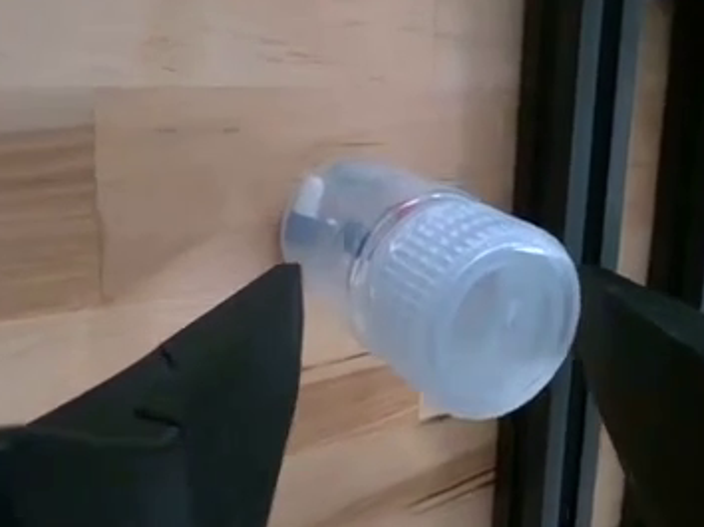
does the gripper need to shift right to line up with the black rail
Yep.
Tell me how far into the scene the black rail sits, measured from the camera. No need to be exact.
About 16 cm.
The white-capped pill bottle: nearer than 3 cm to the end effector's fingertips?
Yep.
